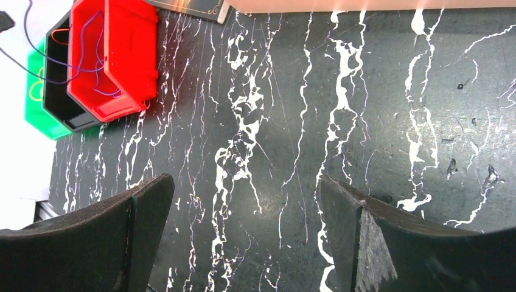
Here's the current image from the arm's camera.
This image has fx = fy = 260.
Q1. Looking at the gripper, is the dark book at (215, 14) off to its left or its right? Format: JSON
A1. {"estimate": "left"}

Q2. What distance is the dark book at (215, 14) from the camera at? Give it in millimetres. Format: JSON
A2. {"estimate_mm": 320}

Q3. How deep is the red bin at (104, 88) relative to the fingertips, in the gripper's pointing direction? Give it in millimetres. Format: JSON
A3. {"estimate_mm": 270}

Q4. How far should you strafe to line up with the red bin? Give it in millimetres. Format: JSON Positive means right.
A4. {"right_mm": -239}

